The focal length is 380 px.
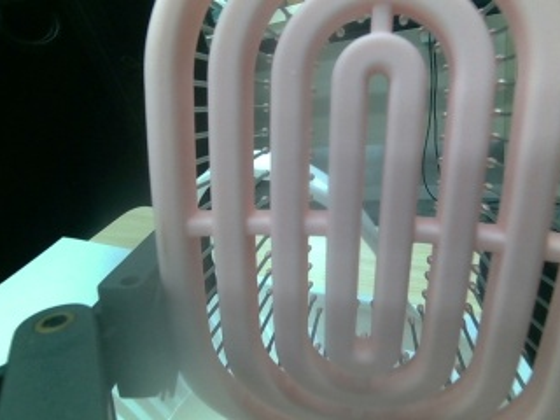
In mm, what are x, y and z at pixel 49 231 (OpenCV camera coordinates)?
(-748, 71, 1302)

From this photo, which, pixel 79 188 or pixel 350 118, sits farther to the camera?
pixel 79 188

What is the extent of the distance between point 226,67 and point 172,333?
51mm

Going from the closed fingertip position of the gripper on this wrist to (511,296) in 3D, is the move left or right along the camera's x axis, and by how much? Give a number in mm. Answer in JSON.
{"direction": "right", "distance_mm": 22}

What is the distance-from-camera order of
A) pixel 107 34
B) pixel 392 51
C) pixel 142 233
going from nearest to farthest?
pixel 392 51 < pixel 142 233 < pixel 107 34

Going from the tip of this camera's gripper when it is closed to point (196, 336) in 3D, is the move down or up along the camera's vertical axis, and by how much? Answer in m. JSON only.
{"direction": "down", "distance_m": 0.018}

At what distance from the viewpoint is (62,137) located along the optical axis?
1.324m

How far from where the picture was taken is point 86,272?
41.0 centimetres

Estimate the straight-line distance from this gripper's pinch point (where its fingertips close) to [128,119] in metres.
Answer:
1.402

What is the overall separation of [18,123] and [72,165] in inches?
7.60

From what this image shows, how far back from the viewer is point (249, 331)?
7.3 cm

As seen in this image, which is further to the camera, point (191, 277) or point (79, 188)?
point (79, 188)

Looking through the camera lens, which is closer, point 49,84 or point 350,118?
point 350,118

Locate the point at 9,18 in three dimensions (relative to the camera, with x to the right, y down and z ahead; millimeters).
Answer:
(-805, -575, 1202)

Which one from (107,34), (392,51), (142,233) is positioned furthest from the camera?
(107,34)

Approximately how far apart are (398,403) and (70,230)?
1476mm

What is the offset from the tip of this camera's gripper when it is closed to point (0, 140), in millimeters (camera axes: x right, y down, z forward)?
(-846, -213, 1086)

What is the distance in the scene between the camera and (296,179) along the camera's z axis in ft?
0.215

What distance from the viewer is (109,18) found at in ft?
3.986

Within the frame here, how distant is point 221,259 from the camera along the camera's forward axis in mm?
71

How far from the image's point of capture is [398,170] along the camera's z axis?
0.204 ft

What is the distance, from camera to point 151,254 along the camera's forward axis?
0.257 ft

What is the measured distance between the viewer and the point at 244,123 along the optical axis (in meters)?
0.067

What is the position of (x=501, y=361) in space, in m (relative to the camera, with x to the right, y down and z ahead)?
(0.039, 0.027, 0.064)

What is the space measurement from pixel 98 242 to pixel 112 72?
39.06 inches

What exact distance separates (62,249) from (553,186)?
51.8 cm

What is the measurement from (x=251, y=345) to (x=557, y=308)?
5.6 centimetres
